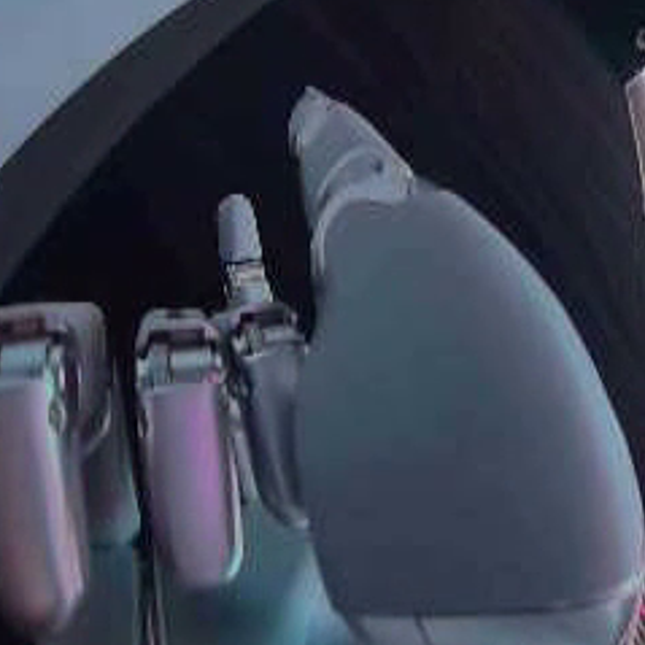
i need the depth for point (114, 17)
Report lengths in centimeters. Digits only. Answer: 16.4
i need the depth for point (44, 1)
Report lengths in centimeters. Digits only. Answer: 11.2
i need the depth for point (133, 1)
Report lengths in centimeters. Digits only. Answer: 16.9
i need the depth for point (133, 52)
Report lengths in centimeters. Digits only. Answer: 21.3
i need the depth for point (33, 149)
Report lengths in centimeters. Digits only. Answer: 17.3
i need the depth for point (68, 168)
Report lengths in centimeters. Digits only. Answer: 22.0
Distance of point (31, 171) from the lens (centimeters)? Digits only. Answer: 18.1
